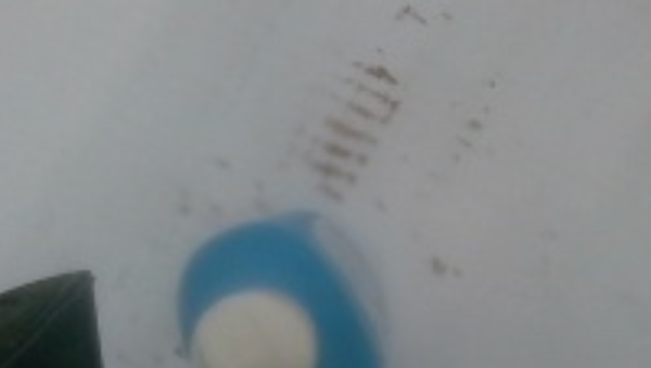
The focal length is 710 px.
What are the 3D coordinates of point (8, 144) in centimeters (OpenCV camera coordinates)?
(-17.2, -2.1, 39.0)

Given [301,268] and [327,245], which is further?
[327,245]

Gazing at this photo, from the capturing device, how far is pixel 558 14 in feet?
1.20

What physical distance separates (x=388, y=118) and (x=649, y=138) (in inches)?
5.22

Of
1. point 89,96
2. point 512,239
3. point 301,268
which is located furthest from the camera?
point 89,96

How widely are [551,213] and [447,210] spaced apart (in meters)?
0.05

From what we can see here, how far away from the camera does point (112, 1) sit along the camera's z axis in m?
0.39

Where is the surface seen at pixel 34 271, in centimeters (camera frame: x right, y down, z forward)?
(-15.9, 4.8, 38.6)

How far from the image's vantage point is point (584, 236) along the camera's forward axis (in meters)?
0.36

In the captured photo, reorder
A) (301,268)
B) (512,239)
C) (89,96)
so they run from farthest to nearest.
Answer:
1. (89,96)
2. (512,239)
3. (301,268)

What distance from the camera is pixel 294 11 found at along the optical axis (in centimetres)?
37.7

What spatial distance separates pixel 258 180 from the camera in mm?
376

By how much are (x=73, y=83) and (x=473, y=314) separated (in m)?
0.25

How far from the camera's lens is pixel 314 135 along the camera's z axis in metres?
0.37

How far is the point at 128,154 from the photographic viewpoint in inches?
15.08

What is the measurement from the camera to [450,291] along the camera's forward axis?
1.197 ft

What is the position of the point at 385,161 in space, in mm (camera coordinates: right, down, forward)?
(31, -11, 370)

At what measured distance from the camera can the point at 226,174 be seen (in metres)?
0.38

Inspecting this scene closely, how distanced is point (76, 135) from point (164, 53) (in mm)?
65

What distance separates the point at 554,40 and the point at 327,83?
11.8 centimetres

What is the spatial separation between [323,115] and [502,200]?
103mm

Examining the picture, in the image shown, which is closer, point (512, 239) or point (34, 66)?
point (512, 239)
